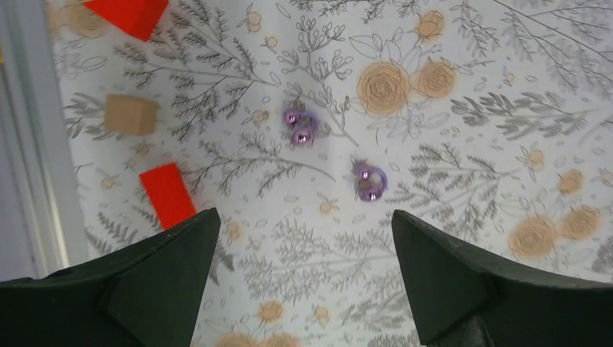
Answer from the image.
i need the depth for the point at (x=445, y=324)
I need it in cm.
9 cm
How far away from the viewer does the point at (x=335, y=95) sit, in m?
0.24 m
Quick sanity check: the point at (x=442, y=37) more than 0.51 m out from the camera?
No
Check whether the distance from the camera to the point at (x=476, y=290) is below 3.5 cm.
No
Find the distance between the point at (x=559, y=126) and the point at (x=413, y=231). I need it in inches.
8 in
